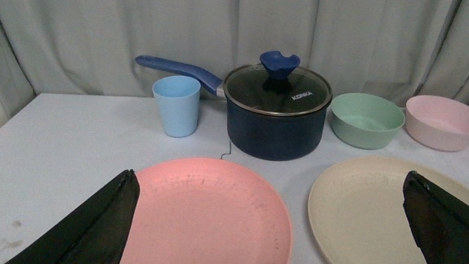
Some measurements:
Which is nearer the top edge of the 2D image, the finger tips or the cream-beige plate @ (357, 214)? The finger tips are nearer the top of the 2D image than the cream-beige plate @ (357, 214).
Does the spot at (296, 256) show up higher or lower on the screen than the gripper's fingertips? In the picture, the spot at (296, 256) appears lower than the gripper's fingertips.
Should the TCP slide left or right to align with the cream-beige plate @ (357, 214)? Right, no doubt.
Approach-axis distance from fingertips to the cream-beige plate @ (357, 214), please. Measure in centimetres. 20.6 centimetres or so.
